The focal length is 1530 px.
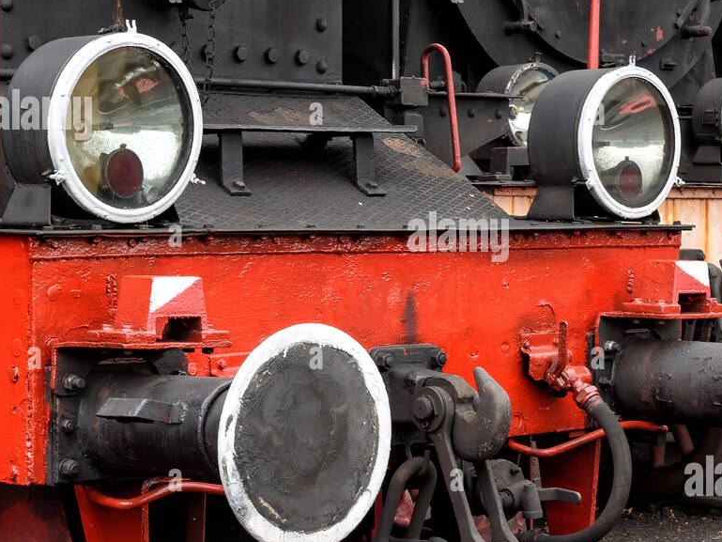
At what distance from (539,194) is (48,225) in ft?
4.59

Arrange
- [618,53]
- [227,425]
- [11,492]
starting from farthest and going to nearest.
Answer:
[618,53] > [11,492] > [227,425]

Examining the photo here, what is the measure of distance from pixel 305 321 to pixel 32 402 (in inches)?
25.2

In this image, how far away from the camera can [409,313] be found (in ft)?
11.3

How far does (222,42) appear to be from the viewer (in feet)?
13.0

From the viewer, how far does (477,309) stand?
3.57m

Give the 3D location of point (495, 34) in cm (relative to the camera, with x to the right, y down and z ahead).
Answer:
(55, -98, 628)

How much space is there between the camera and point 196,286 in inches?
116

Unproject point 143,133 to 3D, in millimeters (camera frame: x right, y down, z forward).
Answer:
(-433, -273, 3075)

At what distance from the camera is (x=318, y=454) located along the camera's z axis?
2792mm

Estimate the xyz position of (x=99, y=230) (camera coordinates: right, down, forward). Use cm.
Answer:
(-49, -8, 294)

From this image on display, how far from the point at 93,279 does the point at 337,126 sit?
108cm

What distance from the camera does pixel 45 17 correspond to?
3640 millimetres

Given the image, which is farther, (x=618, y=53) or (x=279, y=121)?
(x=618, y=53)

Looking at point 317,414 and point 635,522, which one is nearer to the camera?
point 317,414

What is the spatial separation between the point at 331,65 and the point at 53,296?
1.52 metres

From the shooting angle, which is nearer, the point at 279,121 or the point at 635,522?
the point at 279,121

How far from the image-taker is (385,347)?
3.31 metres

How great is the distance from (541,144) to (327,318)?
86 centimetres

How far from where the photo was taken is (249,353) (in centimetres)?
308

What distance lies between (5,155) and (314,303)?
71 cm

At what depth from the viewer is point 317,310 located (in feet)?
10.8

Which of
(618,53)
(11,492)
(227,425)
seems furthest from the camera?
(618,53)
